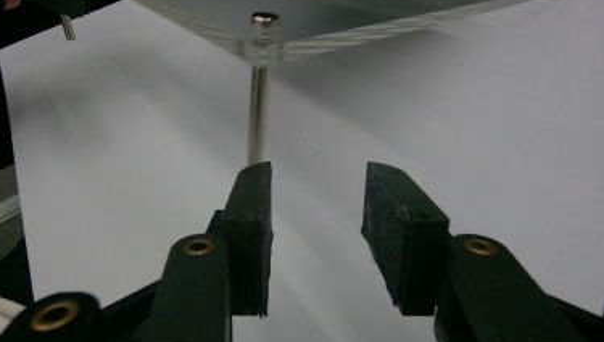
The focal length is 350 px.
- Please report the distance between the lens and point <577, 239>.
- 155 mm
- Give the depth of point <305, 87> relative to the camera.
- 264 mm
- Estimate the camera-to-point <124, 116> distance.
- 276 mm
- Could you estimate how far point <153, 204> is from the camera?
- 207 mm
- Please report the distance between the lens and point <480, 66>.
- 248 mm
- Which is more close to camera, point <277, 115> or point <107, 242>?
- point <107, 242>
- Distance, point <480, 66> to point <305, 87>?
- 124 mm
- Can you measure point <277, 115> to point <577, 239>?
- 178 mm
